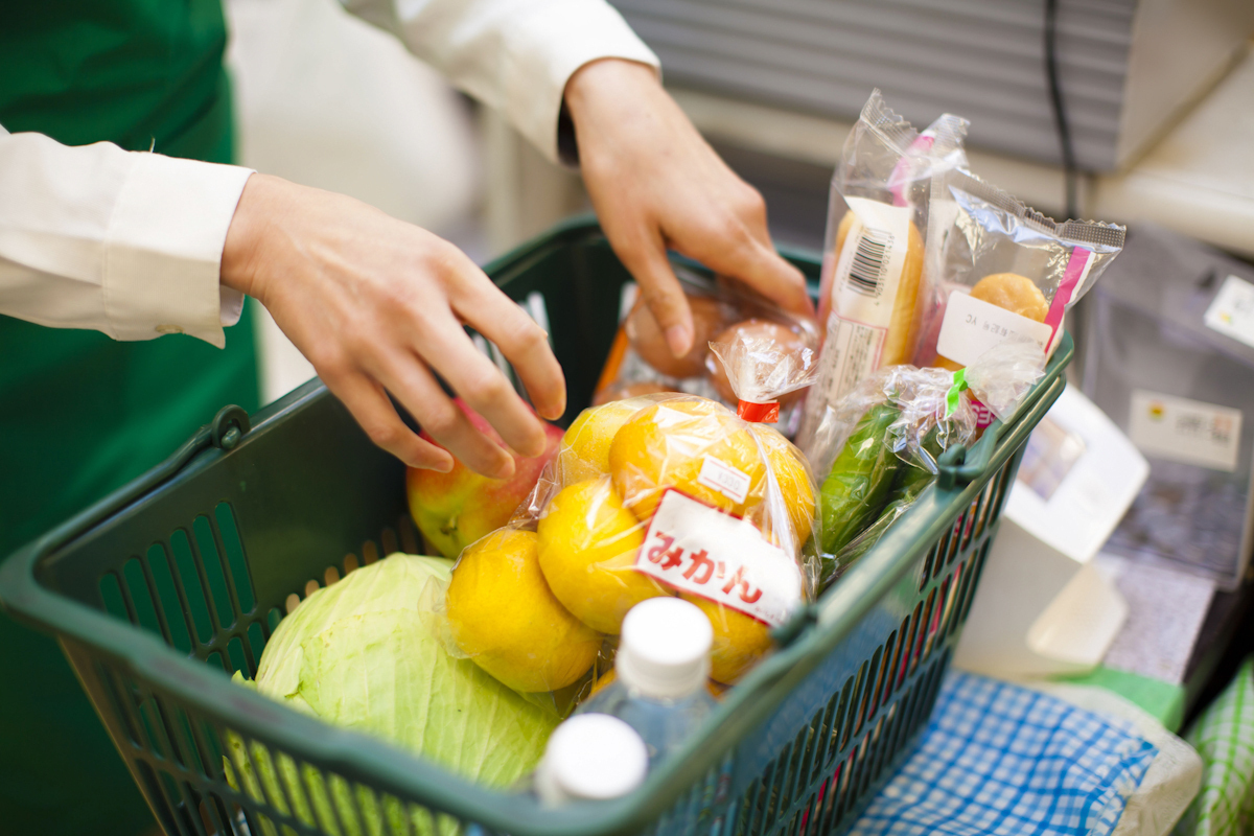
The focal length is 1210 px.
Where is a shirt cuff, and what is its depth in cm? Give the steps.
Position in the image: (170, 251)
Edges: (161, 333), (183, 161)
Span in pixels = √((183 − 161)² + (333 − 161)²) = 173 px
Real span ≈ 8.0 cm
Distance = focal length × real span / span in pixels = 1210 × 8.0 / 173 = 56.0 cm
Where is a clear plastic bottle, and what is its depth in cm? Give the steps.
Position in the image: (659, 674)
Edges: (650, 765), (673, 598)
Span in pixels = √((673 − 650)² + (765 − 598)²) = 169 px
Real span ≈ 6.6 cm
Distance = focal length × real span / span in pixels = 1210 × 6.6 / 169 = 47.3 cm
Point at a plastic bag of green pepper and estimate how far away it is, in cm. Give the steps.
Position in the image: (901, 441)
Edges: (817, 527), (1018, 344)
Span in pixels = √((1018 − 817)² + (527 − 344)²) = 272 px
Real span ≈ 14.0 cm
Distance = focal length × real span / span in pixels = 1210 × 14.0 / 272 = 62.3 cm
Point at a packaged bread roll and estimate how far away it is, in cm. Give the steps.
Position in the image: (876, 249)
Edges: (803, 439), (905, 120)
Span in pixels = √((905 − 803)² + (439 − 120)²) = 335 px
Real span ≈ 19.0 cm
Distance = focal length × real span / span in pixels = 1210 × 19.0 / 335 = 68.6 cm
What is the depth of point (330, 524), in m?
0.685
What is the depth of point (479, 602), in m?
0.568
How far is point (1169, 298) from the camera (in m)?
0.892
